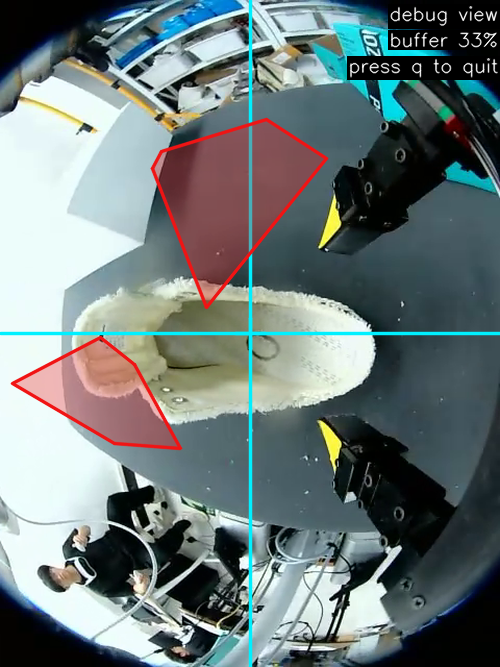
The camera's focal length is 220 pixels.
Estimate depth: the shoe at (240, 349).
around 7.9 inches
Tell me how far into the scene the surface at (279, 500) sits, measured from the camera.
around 7.3 inches
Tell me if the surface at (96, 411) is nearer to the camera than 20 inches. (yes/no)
yes
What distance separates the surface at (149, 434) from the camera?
around 10.4 inches
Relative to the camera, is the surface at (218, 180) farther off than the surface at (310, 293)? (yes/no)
yes
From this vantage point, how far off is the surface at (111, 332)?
around 5.6 inches
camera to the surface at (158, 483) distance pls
around 10.2 inches
